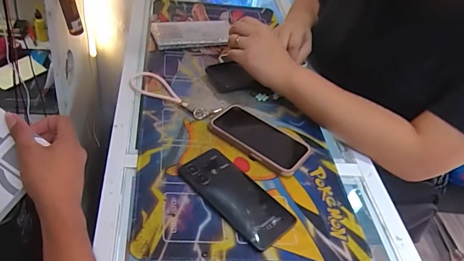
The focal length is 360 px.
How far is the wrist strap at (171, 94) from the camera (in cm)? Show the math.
Opposite edges: (133, 76), (214, 115)
True span across the view ≈ 15.4 cm
Apparent span = √((214 − 133)² + (115 − 76)²) = 90 px
Distance from the camera = focal length × true span / apparent span = 360 × 15.4 / 90 = 61.6 cm
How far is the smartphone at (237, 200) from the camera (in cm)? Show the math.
Opposite edges: (195, 158), (279, 238)
True span across the view ≈ 15.7 cm
Apparent span = √((279 − 195)² + (238 − 158)²) = 116 px
Distance from the camera = focal length × true span / apparent span = 360 × 15.7 / 116 = 48.7 cm
